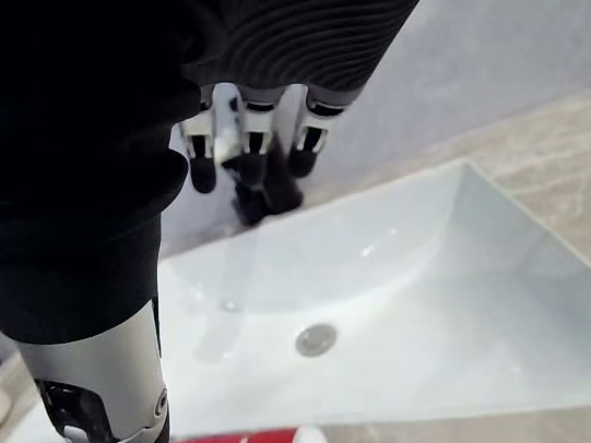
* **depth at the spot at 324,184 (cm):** 53
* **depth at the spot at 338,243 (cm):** 46
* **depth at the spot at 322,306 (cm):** 44
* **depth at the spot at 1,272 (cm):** 6
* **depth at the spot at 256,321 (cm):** 46
